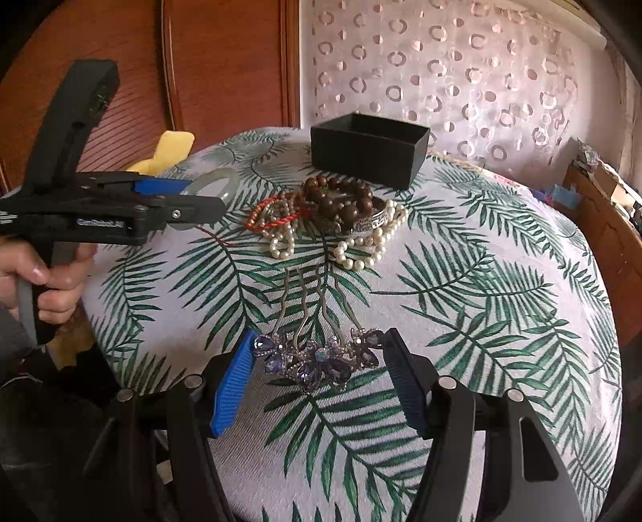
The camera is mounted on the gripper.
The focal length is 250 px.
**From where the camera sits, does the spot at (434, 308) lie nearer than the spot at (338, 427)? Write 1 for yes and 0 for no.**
0

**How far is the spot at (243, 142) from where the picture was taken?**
about 41.8 cm

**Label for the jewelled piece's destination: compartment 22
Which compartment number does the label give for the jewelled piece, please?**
The label gives compartment 22.

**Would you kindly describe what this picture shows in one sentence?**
Two black grippers, one of them held by a hand, are at a leaf-patterned surface with a sparkling purple jewelled piece, beaded jewellery and a black box on it.

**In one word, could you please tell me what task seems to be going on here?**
Tidying

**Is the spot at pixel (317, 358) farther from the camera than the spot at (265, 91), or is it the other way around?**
the spot at (265, 91)

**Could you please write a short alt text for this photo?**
Hand-held grippers reach over a leaf-patterned surface with scattered items on it.

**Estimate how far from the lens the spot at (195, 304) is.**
about 15.5 cm

